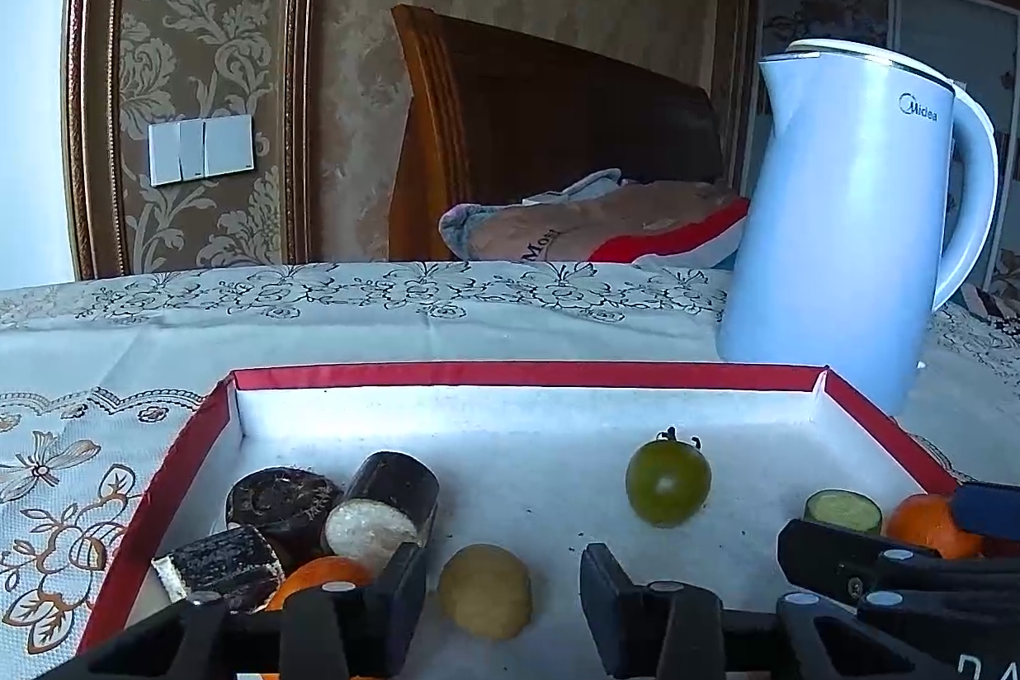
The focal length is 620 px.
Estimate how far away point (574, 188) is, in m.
1.435
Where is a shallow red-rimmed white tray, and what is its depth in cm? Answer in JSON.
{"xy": [530, 446], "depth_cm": 28.5}
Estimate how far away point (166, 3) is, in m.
0.626
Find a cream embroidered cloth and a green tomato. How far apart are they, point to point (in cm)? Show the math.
Cream embroidered cloth: pixel (11, 424), depth ~ 27.1 cm
Green tomato: pixel (667, 480), depth ~ 22.9 cm
Gap across the image ~ 34.3 cm
Depth gap = 27.1 - 22.9 = 4.2 cm
Distance = sqrt(gap across the image**2 + depth gap**2) = sqrt(34.3**2 + 4.2**2) = 34.6 cm
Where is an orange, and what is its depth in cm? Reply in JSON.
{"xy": [923, 521], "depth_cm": 20.1}
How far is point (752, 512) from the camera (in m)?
0.252
